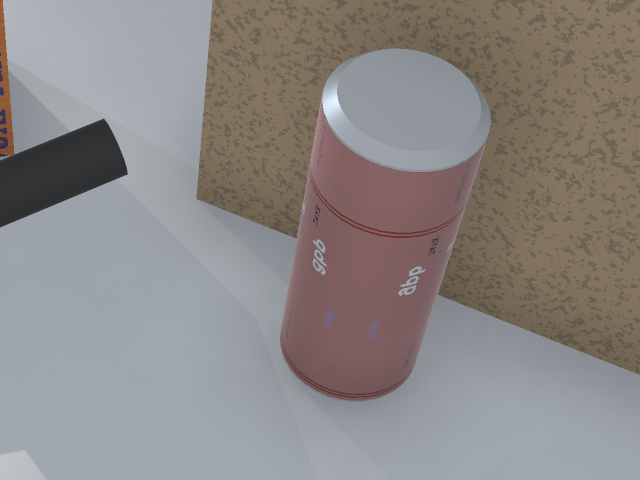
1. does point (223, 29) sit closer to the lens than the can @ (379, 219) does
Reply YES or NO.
NO
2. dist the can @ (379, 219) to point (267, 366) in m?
The 3D distance between the can @ (379, 219) and point (267, 366) comes to 0.110 m.
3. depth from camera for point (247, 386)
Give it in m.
Along the camera's viewing axis, point (247, 386) is 0.483 m out.
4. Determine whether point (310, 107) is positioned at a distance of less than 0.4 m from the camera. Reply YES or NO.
NO
